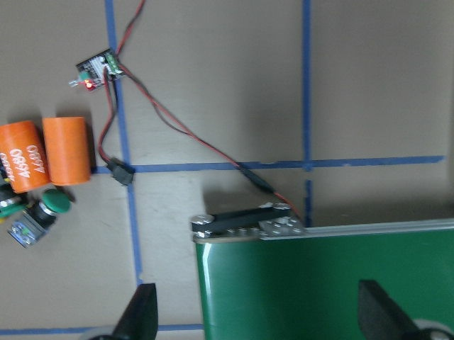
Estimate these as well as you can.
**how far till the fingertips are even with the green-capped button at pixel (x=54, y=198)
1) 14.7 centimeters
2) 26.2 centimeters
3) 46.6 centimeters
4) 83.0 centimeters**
2

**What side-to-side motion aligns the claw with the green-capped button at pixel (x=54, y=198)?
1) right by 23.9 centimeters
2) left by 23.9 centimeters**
2

